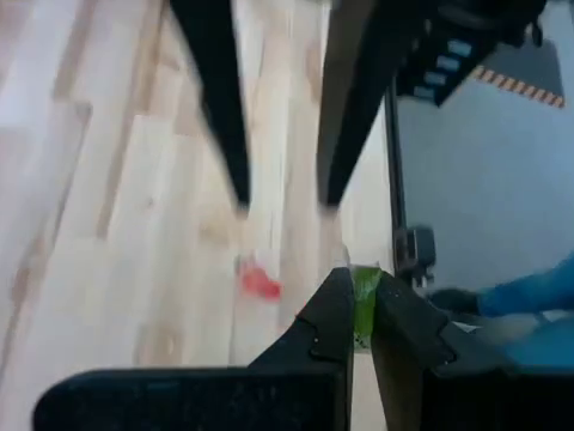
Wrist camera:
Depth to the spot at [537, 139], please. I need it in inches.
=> 80.3
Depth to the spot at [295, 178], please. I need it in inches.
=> 18.7
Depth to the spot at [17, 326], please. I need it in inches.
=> 14.3
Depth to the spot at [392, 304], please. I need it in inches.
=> 3.2
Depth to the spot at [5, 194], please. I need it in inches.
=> 15.8
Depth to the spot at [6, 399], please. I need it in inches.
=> 13.5
